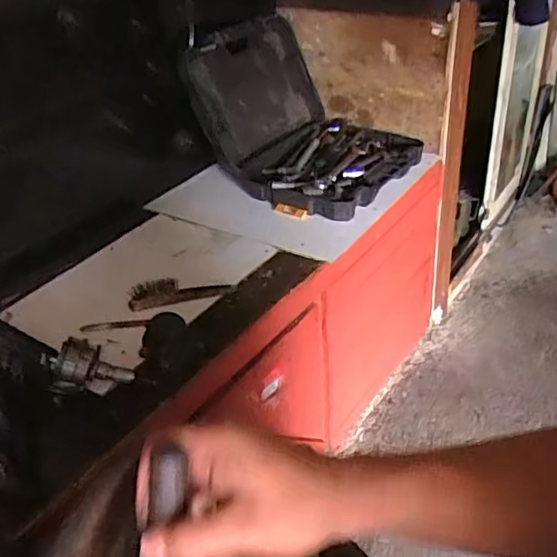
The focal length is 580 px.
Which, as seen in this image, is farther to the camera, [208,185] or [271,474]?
[208,185]

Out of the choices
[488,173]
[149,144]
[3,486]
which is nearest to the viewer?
[3,486]

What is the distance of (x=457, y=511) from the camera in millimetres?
337

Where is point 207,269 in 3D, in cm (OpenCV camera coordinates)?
(-15.5, -1.8, 128.7)

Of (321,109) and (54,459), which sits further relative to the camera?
(321,109)

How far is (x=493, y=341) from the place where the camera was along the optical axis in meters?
1.943

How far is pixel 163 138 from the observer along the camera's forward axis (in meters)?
1.468

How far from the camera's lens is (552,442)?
0.380 metres

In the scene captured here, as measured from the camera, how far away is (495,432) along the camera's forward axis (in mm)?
1683

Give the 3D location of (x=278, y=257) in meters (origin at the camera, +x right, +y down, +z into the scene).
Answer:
(0.002, -0.044, 1.281)

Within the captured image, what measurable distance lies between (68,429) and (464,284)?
1619 mm

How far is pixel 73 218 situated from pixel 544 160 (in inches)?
83.53

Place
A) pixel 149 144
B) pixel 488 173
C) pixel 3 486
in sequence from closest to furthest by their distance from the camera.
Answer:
1. pixel 3 486
2. pixel 149 144
3. pixel 488 173

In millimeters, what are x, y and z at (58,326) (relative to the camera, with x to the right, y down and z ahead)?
(-419, 92, 1121)

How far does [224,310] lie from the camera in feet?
3.852

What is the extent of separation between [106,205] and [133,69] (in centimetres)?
31.9

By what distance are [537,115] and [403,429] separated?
5.269ft

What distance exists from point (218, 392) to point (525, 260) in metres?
1.615

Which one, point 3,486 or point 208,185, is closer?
point 3,486

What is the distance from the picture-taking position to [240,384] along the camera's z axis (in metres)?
1.141

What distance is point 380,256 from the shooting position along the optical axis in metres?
1.567

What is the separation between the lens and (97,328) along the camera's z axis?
1121 millimetres

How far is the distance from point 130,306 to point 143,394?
0.711 feet
